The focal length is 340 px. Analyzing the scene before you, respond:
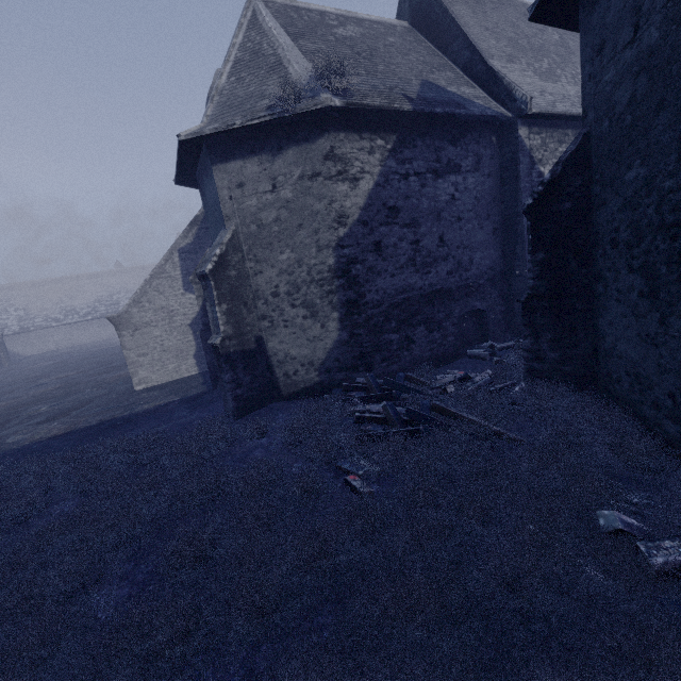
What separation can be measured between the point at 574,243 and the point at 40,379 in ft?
93.9

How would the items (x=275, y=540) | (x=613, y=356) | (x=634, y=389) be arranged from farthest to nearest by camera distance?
(x=613, y=356) > (x=634, y=389) > (x=275, y=540)

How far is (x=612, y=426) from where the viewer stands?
536 centimetres

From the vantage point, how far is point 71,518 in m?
5.44

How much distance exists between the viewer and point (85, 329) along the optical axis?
141ft

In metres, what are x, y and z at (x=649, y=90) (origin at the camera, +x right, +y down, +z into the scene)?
(3.90, -3.15, 4.29)

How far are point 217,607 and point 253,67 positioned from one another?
11323 millimetres

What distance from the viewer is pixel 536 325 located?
7.19 metres

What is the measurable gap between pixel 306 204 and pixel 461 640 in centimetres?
849

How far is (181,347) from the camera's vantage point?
50.3 ft

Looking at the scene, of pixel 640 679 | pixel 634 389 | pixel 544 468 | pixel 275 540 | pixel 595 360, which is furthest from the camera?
pixel 595 360

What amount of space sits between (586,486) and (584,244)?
14.5 feet

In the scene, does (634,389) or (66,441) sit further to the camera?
(66,441)

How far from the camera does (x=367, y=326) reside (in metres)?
9.14

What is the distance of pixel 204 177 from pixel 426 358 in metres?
8.50

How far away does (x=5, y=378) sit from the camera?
25203mm

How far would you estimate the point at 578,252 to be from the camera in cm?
636

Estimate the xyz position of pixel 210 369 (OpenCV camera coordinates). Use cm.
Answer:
(-477, 107, 1247)

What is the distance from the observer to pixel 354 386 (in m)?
8.87

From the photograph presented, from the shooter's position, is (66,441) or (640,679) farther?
(66,441)

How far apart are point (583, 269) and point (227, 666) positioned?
783 centimetres

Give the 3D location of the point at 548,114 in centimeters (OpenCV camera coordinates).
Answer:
(620, -674, 1016)

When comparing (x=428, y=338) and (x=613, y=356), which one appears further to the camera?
(x=428, y=338)
